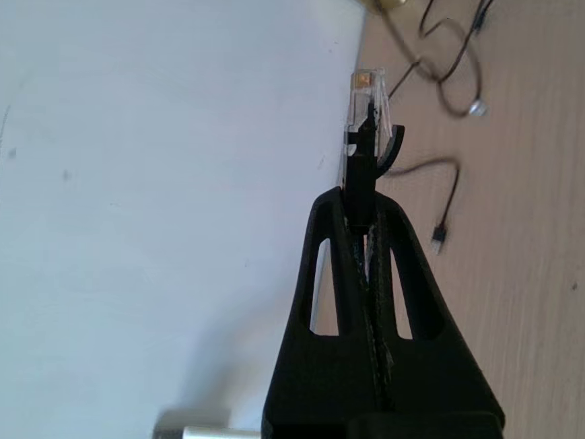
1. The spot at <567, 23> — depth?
The camera is 390 mm from the spot at <567, 23>.
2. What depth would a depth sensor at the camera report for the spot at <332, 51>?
Approximately 620 mm.
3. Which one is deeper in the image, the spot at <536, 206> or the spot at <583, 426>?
Looks like the spot at <536, 206>.
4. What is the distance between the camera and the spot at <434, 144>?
Around 491 mm.
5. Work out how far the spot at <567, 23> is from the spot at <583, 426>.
I'd say 348 mm.
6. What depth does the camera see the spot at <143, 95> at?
The camera is 476 mm from the spot at <143, 95>.
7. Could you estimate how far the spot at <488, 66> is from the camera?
About 453 mm.
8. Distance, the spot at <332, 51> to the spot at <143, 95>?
Around 281 mm, point to point.
